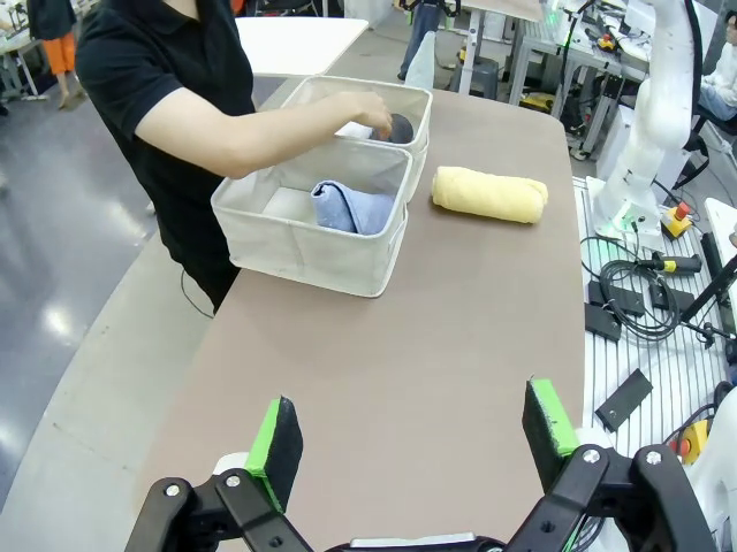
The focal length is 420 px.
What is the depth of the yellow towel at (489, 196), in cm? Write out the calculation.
True size ≈ 7.7 cm
Opposite edges: (486, 215), (493, 175)
Apparent size = √((493 - 486)² + (215 - 175)²) = 41 px
Distance from the camera = focal length · true size / apparent size = 420 · 7.7 / 41 = 78.9 cm
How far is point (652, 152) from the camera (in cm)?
80.3
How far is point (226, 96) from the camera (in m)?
0.69
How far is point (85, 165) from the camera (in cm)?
228.3
